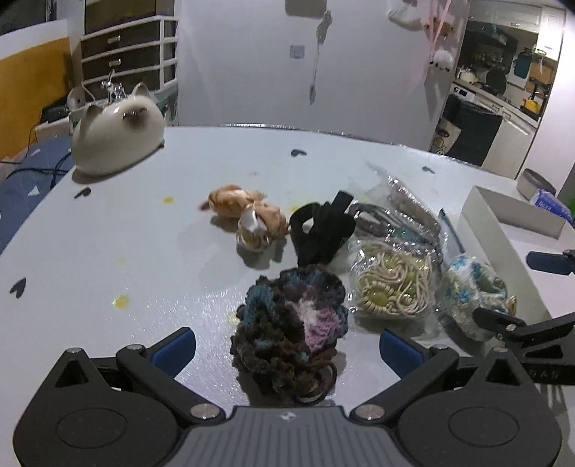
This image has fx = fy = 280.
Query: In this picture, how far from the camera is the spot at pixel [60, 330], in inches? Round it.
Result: 7 in
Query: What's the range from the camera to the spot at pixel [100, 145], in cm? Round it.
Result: 34 cm
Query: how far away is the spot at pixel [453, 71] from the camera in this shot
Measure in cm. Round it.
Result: 90 cm
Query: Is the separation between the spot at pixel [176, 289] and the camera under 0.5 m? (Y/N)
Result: Y
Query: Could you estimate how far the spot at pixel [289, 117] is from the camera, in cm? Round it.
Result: 111 cm
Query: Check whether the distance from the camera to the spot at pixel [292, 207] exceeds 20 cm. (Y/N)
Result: Y
